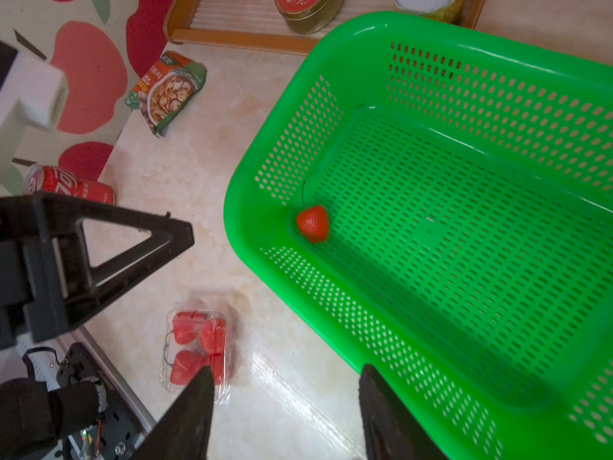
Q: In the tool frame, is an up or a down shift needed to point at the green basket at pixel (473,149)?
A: up
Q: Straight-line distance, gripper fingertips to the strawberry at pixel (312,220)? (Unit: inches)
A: 9.3in
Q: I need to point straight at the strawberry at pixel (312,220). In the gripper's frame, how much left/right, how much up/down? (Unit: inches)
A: 1.4in right, 1.6in down
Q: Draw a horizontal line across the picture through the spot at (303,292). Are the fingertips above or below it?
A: below
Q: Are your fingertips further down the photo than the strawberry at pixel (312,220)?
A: yes
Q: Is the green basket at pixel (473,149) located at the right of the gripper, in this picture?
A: yes
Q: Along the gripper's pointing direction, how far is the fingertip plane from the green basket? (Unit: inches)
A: 9.4in
